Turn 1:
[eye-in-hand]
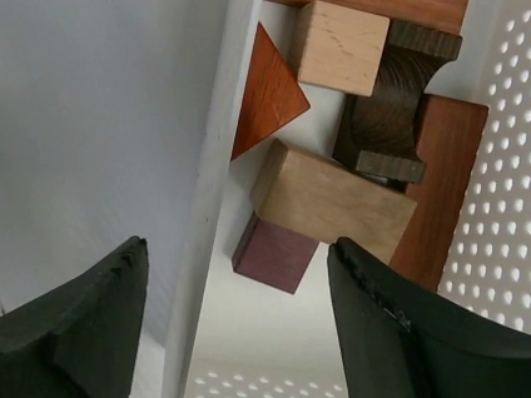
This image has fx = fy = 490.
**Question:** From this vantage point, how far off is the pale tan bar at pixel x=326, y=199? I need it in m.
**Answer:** 0.192

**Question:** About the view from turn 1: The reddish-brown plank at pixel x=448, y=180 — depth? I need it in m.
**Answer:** 0.212

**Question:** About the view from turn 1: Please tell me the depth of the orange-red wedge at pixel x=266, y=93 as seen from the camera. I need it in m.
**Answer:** 0.176

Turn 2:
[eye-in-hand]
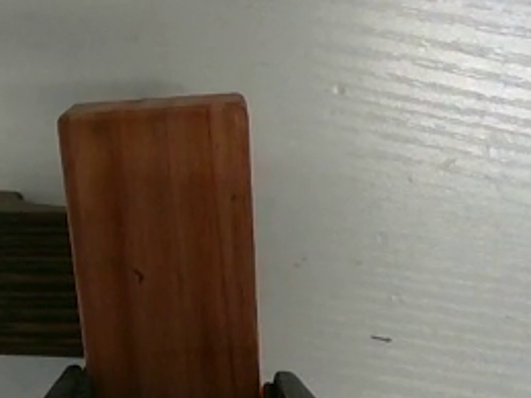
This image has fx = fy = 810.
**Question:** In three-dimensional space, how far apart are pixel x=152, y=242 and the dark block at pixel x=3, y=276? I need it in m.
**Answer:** 0.043

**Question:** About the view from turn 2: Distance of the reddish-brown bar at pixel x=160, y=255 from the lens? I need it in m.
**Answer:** 0.126

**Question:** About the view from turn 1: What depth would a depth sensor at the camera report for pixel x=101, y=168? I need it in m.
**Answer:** 0.209

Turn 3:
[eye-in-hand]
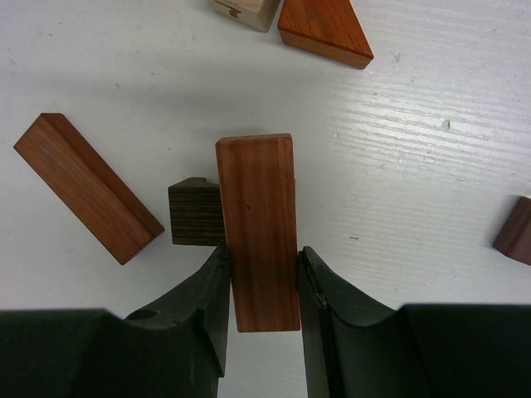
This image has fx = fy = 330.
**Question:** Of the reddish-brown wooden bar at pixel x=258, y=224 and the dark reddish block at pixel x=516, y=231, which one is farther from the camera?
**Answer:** dark reddish block

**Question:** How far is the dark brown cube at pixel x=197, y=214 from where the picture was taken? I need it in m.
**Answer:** 0.155

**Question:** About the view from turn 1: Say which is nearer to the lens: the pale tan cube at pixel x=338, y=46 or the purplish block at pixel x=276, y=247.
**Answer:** pale tan cube

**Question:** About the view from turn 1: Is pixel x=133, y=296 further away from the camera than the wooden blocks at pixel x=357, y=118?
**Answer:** No.

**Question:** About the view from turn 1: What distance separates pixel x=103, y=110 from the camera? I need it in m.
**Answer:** 0.203

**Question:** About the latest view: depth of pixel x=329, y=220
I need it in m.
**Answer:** 0.177

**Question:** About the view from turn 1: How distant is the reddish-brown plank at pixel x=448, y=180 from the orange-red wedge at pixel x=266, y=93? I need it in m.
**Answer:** 0.090

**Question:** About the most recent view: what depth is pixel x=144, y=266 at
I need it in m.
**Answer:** 0.198

